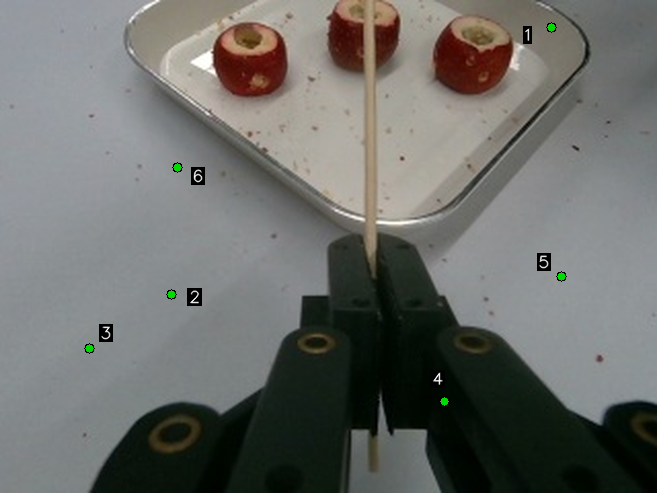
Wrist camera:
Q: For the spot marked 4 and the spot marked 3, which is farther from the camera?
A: the spot marked 3
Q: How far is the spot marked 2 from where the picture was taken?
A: 13.6cm
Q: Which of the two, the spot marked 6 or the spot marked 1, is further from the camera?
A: the spot marked 1
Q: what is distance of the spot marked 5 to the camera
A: 14.8cm
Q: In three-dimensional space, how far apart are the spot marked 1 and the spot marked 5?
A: 12.0cm
